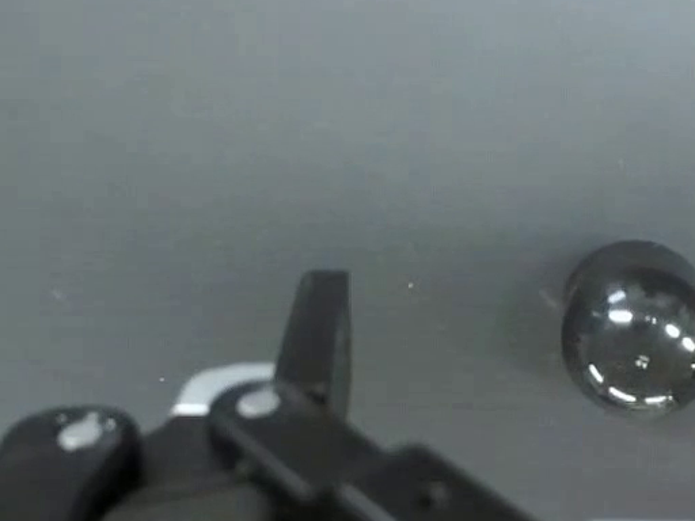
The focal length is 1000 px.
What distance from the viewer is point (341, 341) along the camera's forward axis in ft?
0.451

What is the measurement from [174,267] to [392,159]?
99mm

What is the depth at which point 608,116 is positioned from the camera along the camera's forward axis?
34.5cm

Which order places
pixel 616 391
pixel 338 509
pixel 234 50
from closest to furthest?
pixel 338 509
pixel 616 391
pixel 234 50

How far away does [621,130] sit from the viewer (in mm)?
345

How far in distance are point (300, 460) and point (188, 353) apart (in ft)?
1.012

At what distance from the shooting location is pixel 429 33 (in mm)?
352

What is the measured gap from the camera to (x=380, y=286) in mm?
382

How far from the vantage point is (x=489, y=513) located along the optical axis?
9.0cm

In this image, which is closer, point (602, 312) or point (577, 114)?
point (602, 312)

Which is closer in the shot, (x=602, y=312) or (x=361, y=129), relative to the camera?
(x=602, y=312)

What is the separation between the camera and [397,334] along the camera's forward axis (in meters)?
0.385

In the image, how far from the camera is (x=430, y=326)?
381 millimetres

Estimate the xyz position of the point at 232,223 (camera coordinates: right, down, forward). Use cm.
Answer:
(-4.4, -1.5, 38.9)

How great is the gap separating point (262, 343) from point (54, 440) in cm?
29.1

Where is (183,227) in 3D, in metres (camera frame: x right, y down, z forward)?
(-0.063, -0.013, 0.394)

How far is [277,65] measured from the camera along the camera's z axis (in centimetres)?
36.8

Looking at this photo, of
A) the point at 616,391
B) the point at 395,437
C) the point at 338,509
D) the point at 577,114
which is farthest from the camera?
the point at 395,437

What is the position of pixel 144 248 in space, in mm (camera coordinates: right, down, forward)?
(-79, -5, 400)

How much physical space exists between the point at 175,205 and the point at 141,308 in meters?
0.046

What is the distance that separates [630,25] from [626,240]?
0.077m

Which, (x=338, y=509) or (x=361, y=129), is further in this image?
(x=361, y=129)
